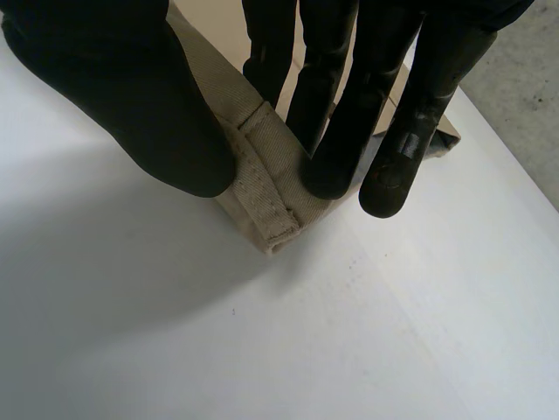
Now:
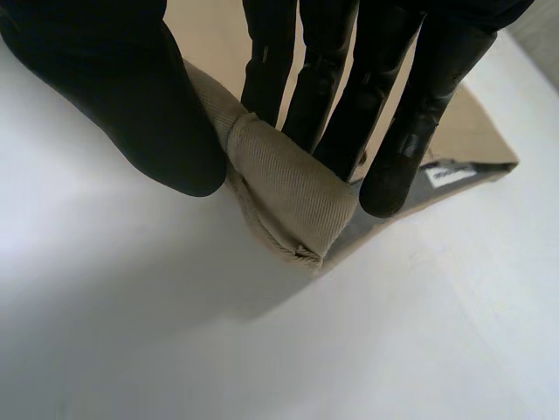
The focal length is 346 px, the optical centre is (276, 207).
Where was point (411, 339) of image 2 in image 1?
[357, 373]
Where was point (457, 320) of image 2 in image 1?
[405, 339]
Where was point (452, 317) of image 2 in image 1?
[400, 336]
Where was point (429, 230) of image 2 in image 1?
[367, 234]
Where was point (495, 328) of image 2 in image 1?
[444, 342]
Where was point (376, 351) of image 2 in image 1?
[315, 398]
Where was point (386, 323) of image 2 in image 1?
[325, 357]
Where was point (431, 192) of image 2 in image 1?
hidden
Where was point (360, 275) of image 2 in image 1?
[289, 297]
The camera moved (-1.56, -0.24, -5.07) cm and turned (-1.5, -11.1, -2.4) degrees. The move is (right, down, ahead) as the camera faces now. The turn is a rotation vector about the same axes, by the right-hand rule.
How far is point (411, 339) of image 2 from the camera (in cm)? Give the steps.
In image 1: (357, 373)
Lens distortion: small
Without the rotation = (357, 373) rotated by (1.5, 11.1, 2.4) degrees = (423, 377)
Parallax in y = 377 - 339 = 38 px
Pixels from centre = 377 - 207 = 170 px
Depth = (focal length * move down - pixels from centre * move ahead) / parallax = (346 * (-0.24) - 170 * (-5.07)) / 38 = (-83.04 - (-861.9)) / 38 = 778.86 / 38 = 20.5 cm
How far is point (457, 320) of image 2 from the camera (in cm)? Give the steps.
In image 1: (405, 339)
Lens distortion: small
Without the rotation = (405, 339) rotated by (1.5, 11.1, 2.4) degrees = (480, 348)
Parallax in y = 348 - 320 = 28 px
Pixels from centre = 348 - 207 = 141 px
Depth = (focal length * move down - pixels from centre * move ahead) / parallax = (346 * (-0.24) - 141 * (-5.07)) / 28 = (-83.04 - (-714.87)) / 28 = 631.83 / 28 = 22.6 cm
